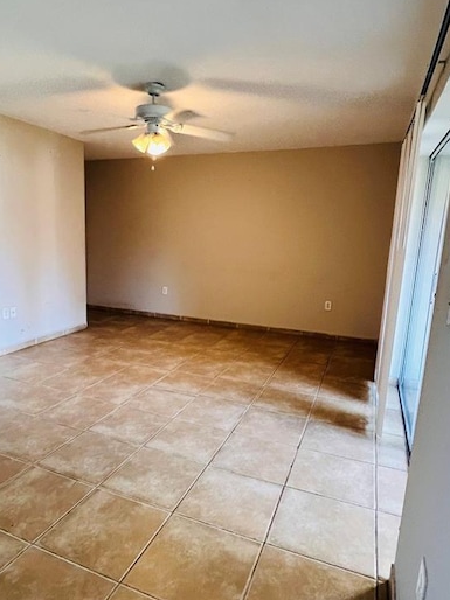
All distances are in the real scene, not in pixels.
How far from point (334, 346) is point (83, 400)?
3283 mm

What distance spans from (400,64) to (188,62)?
1.33m

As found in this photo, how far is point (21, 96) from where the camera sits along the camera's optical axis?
330 cm

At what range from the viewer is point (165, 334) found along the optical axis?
5.47 m

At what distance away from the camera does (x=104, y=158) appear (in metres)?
6.21

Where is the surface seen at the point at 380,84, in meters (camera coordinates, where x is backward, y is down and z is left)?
(-3.04, -1.53, -1.09)

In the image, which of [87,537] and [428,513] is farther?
[87,537]

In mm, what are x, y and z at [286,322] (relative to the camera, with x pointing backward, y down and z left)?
(-5681, 331, -829)

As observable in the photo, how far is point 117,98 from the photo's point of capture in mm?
3352

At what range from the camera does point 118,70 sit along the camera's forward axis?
274 centimetres

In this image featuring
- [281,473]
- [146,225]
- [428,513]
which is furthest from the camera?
[146,225]

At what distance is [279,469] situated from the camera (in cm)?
241

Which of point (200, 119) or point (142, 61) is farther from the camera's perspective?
point (200, 119)

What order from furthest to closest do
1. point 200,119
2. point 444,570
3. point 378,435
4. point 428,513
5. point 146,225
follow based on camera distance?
point 146,225 → point 200,119 → point 378,435 → point 428,513 → point 444,570

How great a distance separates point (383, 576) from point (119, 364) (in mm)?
3059

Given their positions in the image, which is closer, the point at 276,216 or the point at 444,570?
the point at 444,570

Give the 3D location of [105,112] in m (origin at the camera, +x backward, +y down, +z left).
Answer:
(-3.79, -1.78, 1.16)

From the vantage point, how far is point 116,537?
175cm

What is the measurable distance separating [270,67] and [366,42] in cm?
59

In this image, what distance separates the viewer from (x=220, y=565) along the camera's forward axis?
1664 mm

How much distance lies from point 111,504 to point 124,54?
263cm

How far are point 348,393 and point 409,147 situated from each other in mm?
2034

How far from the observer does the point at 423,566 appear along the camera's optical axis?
3.67 ft
